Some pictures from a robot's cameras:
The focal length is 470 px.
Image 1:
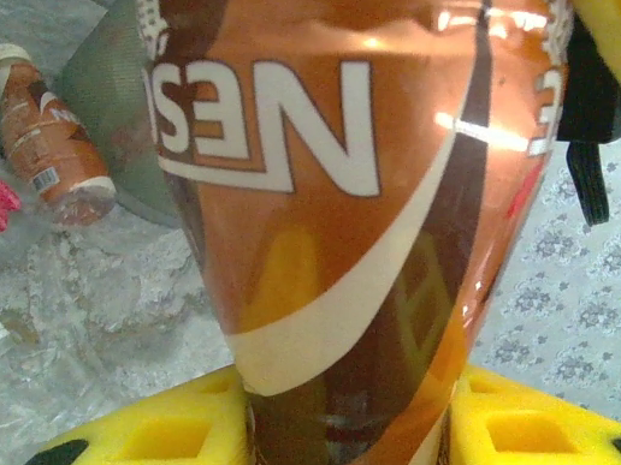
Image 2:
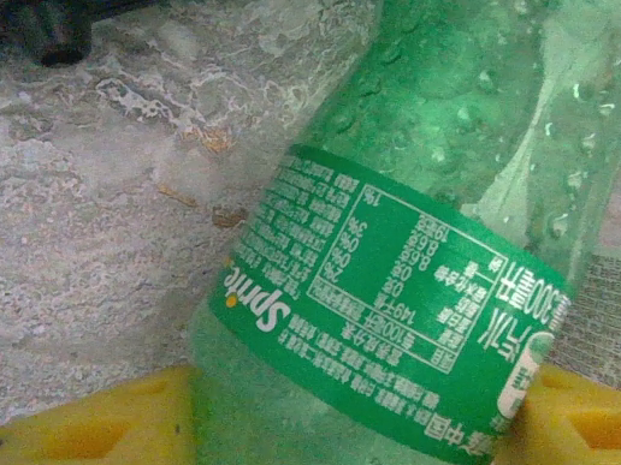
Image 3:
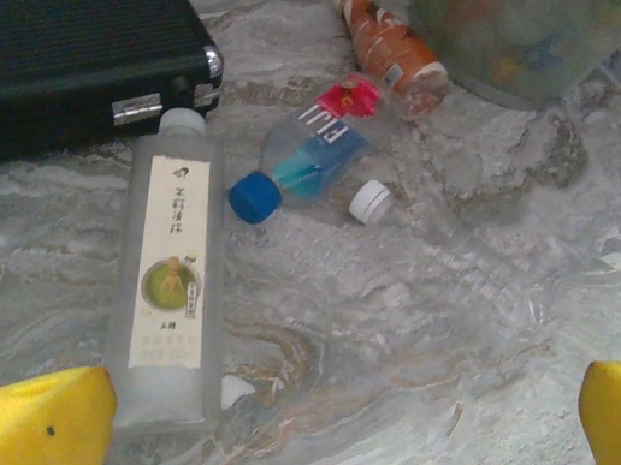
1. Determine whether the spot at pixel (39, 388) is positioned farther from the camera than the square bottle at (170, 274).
no
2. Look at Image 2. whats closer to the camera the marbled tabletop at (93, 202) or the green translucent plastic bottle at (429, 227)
green translucent plastic bottle
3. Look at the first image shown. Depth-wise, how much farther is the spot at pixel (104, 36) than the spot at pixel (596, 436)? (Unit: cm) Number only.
32.6
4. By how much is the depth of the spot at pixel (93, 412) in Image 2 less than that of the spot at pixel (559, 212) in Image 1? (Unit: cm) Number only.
51.7
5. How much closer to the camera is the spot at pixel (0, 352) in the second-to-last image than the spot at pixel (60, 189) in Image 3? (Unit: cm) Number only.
20.7
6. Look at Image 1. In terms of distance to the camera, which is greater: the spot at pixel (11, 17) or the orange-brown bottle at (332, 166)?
spot at pixel (11, 17)
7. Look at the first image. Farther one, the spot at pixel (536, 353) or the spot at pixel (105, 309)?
spot at pixel (536, 353)
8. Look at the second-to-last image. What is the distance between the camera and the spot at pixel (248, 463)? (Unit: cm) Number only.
7.1
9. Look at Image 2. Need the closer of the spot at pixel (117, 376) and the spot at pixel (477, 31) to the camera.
spot at pixel (477, 31)
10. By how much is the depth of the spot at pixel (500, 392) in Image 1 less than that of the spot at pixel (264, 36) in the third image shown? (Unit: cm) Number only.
36.3
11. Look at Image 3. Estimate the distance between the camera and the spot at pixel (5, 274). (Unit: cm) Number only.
28.9
